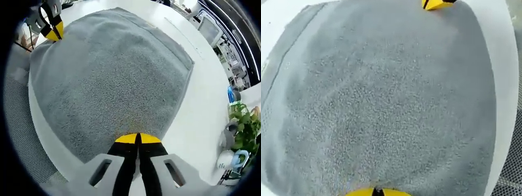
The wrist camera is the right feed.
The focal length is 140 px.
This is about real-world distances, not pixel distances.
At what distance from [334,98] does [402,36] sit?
0.112 meters

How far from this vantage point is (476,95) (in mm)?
137

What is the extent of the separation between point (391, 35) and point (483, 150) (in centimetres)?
17.0

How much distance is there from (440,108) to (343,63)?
11.7 centimetres

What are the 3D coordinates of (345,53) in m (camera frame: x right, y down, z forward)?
(-0.055, -0.057, 0.166)

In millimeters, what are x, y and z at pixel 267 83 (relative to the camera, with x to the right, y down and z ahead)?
(-195, -35, 166)

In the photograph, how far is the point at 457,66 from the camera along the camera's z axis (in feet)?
0.499

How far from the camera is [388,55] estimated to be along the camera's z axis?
160 millimetres

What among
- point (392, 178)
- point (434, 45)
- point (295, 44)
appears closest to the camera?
point (392, 178)

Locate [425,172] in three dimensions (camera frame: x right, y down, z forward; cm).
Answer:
(3.0, 6.3, 10.9)

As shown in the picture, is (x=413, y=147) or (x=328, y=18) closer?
(x=413, y=147)

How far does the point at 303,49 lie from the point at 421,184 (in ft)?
0.760

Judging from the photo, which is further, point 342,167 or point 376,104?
point 376,104

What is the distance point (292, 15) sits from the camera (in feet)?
0.815

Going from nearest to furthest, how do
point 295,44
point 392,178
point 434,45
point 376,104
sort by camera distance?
point 392,178, point 376,104, point 434,45, point 295,44

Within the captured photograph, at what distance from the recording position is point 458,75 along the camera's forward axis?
0.147 metres

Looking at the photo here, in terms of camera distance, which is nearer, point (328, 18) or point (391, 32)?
point (391, 32)

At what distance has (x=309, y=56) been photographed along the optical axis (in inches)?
6.75

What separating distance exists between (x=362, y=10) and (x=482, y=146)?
0.827 feet

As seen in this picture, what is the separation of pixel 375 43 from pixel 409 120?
0.102 m

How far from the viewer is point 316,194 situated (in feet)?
0.336

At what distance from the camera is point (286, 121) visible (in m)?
0.136

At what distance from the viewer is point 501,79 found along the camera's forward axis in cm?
14.9
